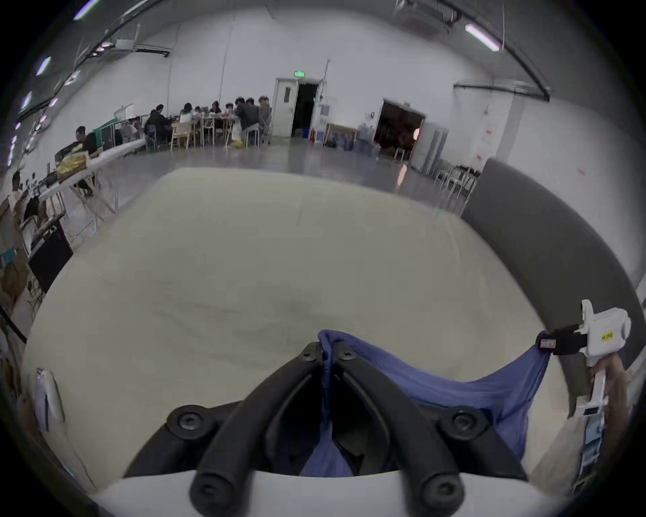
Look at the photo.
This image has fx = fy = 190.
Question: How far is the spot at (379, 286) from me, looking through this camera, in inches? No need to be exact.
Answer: 19 in

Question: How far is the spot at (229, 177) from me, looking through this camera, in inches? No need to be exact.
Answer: 34 in

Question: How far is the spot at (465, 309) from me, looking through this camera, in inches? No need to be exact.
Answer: 18 in

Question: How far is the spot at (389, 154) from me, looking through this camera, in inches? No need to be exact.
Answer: 246 in

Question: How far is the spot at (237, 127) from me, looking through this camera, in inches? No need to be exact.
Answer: 130 in

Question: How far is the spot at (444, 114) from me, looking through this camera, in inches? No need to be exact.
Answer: 183 in

